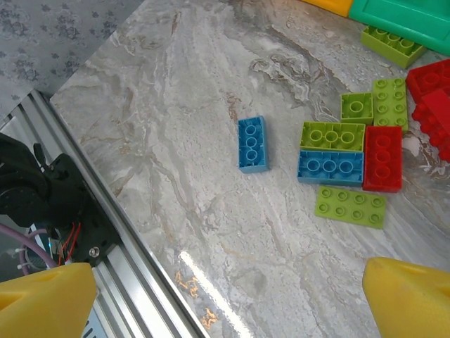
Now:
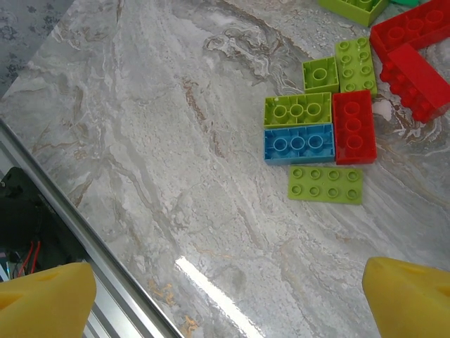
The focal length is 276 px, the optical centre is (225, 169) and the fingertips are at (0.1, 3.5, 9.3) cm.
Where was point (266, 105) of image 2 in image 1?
[303, 129]
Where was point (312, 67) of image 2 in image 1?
[350, 100]
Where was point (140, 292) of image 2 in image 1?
[165, 282]
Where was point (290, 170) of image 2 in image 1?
[319, 190]
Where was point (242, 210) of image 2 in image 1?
[270, 220]
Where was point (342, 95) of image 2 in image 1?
[375, 128]
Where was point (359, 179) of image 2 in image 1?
[383, 205]
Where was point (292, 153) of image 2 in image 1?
[322, 174]
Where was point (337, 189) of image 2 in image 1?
[361, 212]
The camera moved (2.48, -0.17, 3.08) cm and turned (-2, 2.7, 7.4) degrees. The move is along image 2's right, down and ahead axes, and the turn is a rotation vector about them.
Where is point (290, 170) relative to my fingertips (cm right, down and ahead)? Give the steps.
Same point in image 1: (319, 190)
Lens distortion: small
Corrected for the turn = (319, 190) rotated by (2, -2.7, -7.4) degrees = (306, 169)
Disparity in x = 306 − 290 = 16 px
Pixels from centre = 306 − 225 = 81 px
Depth = (focal length × move right − pixels from centre × move ahead) / disparity = (276 × 2.48 − 81 × 3.08) / 16 = (684.48 − 249.48) / 16 = 435 / 16 = 27.2 cm
Right of the camera = (x − centre x) × depth / focal length = (290 − 225) × 27.2 / 276 = 6.4 cm
Down from the camera = (y − centre y) × depth / focal length = (170 − 169) × 27.2 / 276 = 0.1 cm
From the fingertips = (right, down, depth) − fingertips = (6.4, 0.1, 27.2) − (0.1, 3.5, 9.3) = (6.3, -3.4, 17.9) cm
Would closing now pinch that exact spot? no
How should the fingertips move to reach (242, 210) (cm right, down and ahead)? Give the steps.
Same point in image 1: (270, 220)
Lens distortion: small
Corrected for the turn = (270, 220) rotated by (2, -2.7, -7.4) degrees = (262, 205)
Disparity in x = 262 − 242 = 20 px
Pixels from centre = 262 − 225 = 37 px
Depth = (focal length × move right − pixels from centre × move ahead) / disparity = (276 × 2.48 − 37 × 3.08) / 20 = (684.48 − 113.96) / 20 = 570.52 / 20 = 28.5 cm
Right of the camera = (x − centre x) × depth / focal length = (242 − 225) × 28.5 / 276 = 1.8 cm
Down from the camera = (y − centre y) × depth / focal length = (210 − 169) × 28.5 / 276 = 4.2 cm
From the fingertips = (right, down, depth) − fingertips = (1.8, 4.2, 28.5) − (0.1, 3.5, 9.3) = (1.7, 0.7, 19.2) cm
Would closing now pinch that exact spot? no
